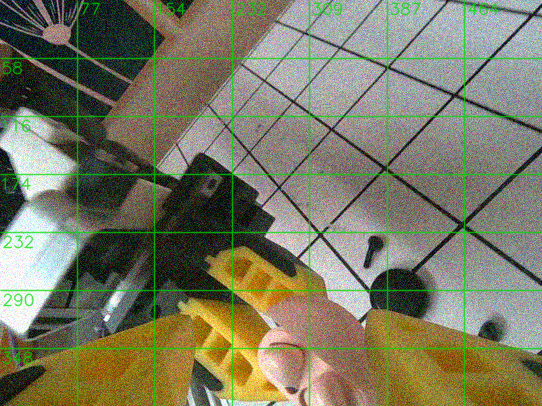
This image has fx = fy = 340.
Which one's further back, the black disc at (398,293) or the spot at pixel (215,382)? the black disc at (398,293)
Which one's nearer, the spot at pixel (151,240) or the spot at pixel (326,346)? the spot at pixel (326,346)
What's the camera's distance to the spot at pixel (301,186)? approx. 16.6 inches
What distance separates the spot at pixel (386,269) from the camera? approx. 12.4 inches
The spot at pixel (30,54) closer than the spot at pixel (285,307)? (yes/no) no
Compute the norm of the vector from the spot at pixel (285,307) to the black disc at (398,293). approx. 7.7 inches
